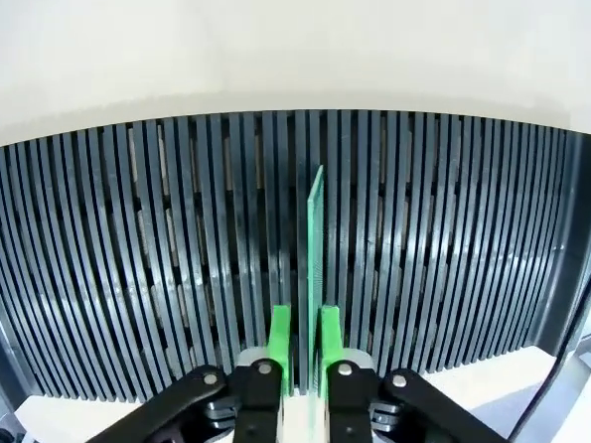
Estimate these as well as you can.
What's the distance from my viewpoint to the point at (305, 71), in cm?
18.1 cm
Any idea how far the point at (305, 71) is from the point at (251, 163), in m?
0.060 m
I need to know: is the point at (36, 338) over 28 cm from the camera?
no
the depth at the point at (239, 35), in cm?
17.0 cm
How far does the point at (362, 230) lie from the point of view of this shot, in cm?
18.9 cm
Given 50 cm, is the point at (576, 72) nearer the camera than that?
yes
